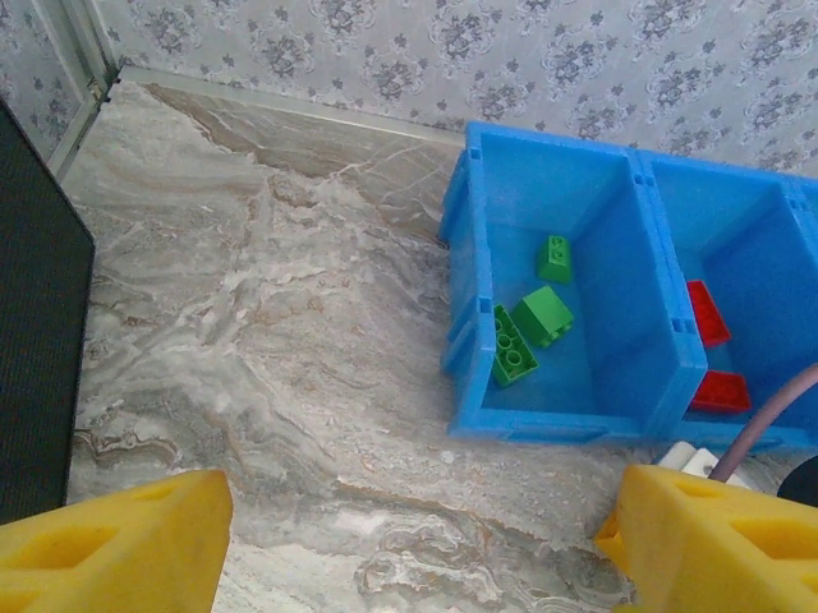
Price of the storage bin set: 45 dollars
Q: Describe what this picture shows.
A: Yellow gripper fingers reach over a marble-patterned surface beside joined blue bins holding green and red toy bricks, with floral wallpaper behind.
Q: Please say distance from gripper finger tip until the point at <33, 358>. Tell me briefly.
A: 30.4 cm, roughly.
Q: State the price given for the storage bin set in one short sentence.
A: The storage bin set costs 45 dollars.
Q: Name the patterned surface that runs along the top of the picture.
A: floral wallpaper
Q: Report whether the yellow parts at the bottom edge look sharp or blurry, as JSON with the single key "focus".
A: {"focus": "blurry"}
